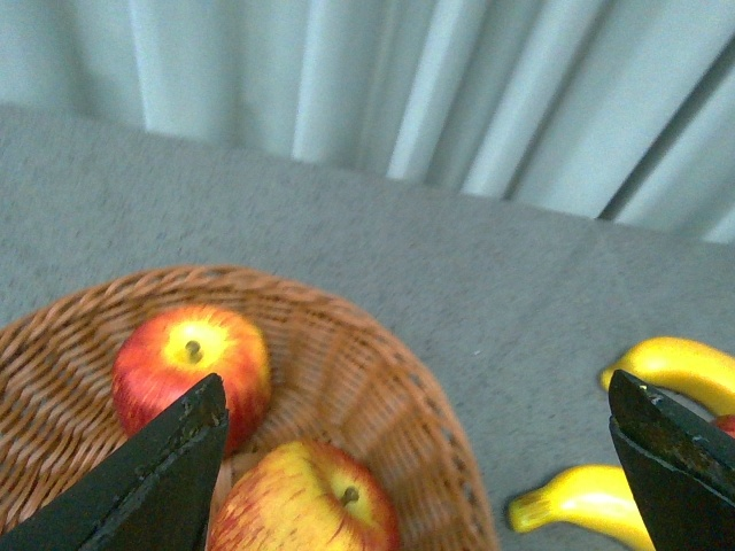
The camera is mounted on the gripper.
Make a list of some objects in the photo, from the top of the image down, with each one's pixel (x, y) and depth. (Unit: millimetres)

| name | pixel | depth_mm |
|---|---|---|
| red yellow apple | [173, 349] | 195 |
| yellow banana | [698, 371] | 336 |
| brown wicker basket | [339, 377] | 252 |
| red yellow apple | [303, 494] | 164 |

